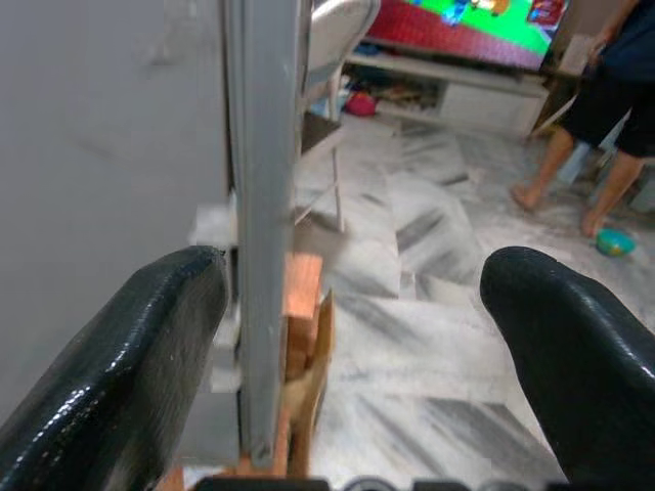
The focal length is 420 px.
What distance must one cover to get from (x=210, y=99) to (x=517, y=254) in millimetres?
209

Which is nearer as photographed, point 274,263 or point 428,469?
point 274,263

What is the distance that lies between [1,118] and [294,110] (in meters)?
0.18

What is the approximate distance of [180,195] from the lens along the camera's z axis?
28.6cm

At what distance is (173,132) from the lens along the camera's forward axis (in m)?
0.26

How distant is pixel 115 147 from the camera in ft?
0.87

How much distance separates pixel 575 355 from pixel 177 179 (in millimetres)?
261

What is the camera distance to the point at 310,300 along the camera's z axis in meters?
0.88

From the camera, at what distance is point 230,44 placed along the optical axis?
0.761 ft

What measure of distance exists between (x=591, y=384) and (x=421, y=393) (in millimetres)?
961

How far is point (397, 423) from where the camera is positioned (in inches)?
35.28

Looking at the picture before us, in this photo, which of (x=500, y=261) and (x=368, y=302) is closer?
(x=500, y=261)

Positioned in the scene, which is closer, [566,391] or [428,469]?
[566,391]

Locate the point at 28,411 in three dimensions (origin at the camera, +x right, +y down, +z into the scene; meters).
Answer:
(-0.040, 0.022, 0.055)

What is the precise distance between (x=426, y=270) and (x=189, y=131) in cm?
111.6

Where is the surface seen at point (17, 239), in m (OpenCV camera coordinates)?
(-0.237, -0.005, 0.314)

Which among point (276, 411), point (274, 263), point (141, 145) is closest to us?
point (141, 145)

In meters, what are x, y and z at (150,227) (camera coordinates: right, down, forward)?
(-0.132, -0.013, 0.303)

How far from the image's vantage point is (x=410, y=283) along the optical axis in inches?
48.55

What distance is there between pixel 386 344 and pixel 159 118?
893 millimetres

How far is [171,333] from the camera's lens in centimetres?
6.9

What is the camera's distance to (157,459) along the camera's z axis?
6.9 centimetres

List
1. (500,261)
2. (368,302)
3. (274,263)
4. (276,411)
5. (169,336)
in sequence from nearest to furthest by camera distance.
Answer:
(169,336), (500,261), (274,263), (276,411), (368,302)
